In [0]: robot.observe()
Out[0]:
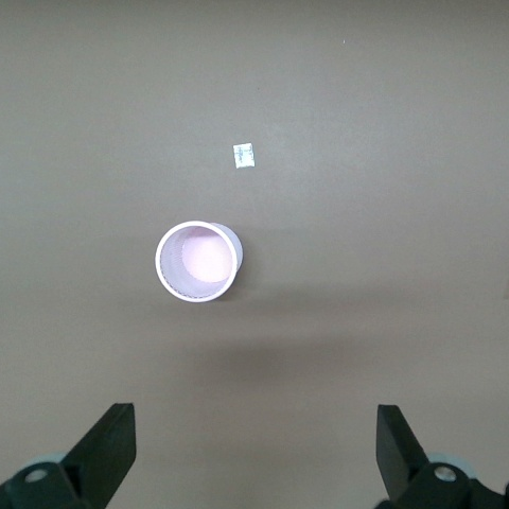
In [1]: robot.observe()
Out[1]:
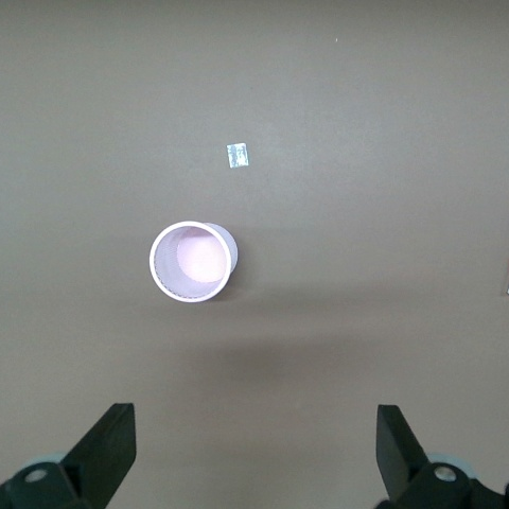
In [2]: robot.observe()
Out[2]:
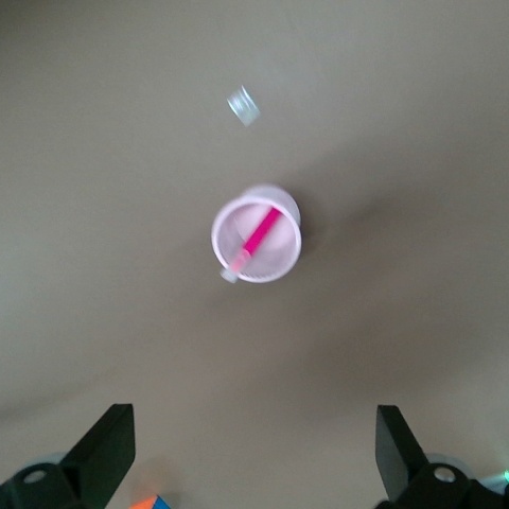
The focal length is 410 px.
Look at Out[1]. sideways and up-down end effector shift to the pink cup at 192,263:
0.105m to the left, then 0.025m up
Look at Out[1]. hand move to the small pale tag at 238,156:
0.048m to the left, then 0.161m up, then 0.374m forward
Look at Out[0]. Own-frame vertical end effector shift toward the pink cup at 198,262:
up
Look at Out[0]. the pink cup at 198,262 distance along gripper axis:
0.358m
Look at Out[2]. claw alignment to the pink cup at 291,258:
0.018m to the right, then 0.038m up
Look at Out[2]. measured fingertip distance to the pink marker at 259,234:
0.303m
